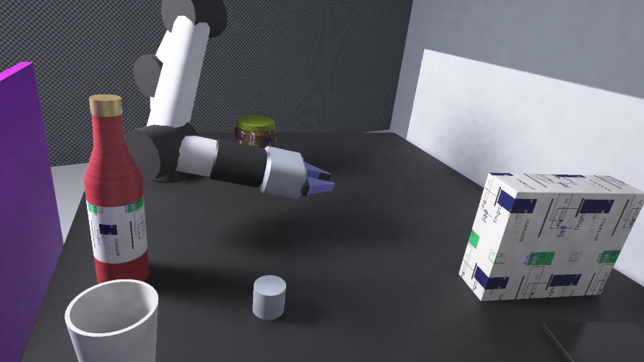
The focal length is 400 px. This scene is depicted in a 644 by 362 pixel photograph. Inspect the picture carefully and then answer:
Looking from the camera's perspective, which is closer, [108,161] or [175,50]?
[108,161]

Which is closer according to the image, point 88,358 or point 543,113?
point 88,358

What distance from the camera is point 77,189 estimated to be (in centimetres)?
208.3

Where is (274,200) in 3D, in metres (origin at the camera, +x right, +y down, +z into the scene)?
(-0.089, 0.036, 0.762)

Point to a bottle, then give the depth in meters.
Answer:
(115, 197), 0.444 meters

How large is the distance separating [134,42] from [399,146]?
73.24 inches

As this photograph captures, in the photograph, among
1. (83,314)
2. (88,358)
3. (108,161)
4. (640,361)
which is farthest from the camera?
(640,361)

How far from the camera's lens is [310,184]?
0.602 metres

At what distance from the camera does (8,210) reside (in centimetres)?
73.3

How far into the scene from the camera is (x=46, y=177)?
967 mm

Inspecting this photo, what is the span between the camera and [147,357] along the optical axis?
32.5cm

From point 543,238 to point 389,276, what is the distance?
8.25 inches

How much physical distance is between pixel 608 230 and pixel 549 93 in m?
0.391

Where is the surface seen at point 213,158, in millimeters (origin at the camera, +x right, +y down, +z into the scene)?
(-153, -32, 568)

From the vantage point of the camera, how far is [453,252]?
0.658m

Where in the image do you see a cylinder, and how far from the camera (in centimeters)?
(269, 296), 46.0 centimeters

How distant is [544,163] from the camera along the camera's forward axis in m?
0.850

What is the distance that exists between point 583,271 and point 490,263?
0.499 ft

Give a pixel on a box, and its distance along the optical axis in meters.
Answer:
[548, 235], 0.522 meters

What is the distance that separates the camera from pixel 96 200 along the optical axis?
1.451 feet
